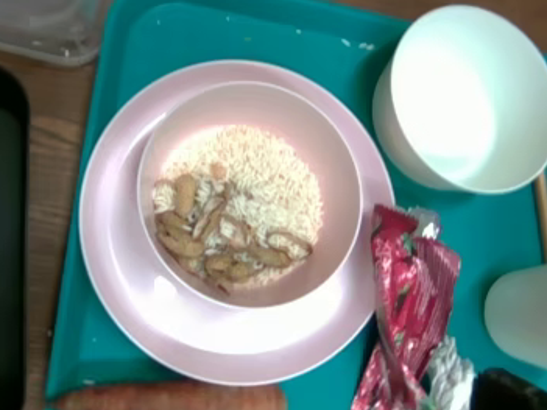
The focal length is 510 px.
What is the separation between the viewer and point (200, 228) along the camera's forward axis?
0.887 feet

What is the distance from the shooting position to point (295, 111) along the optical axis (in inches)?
11.73

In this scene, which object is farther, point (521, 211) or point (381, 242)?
point (521, 211)

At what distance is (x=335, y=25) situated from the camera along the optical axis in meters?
0.346

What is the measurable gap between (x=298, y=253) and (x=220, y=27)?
155 mm

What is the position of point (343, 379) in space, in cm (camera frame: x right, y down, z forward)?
(4.2, 10.7, 31.3)

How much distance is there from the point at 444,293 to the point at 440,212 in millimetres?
76

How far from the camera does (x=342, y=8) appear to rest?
0.341 metres

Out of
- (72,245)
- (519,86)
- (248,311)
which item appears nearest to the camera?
(72,245)

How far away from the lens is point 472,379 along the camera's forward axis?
31.6 cm

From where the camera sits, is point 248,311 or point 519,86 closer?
point 248,311

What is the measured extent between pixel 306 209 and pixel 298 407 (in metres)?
0.118

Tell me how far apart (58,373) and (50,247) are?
69 mm

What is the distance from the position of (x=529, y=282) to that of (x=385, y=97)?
143 mm

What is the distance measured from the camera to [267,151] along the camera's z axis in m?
0.304

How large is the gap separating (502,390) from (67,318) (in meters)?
0.231

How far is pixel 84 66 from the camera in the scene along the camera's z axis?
0.298 m

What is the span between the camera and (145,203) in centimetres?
26.4

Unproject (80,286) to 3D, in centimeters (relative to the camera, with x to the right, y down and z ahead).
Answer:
(-10.7, 4.5, 27.2)

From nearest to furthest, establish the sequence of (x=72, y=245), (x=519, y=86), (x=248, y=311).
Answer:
(x=72, y=245), (x=248, y=311), (x=519, y=86)

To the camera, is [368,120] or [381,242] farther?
[368,120]

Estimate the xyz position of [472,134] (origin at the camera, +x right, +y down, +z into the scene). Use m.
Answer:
(0.135, -0.048, 0.356)

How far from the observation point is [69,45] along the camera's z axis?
0.289m
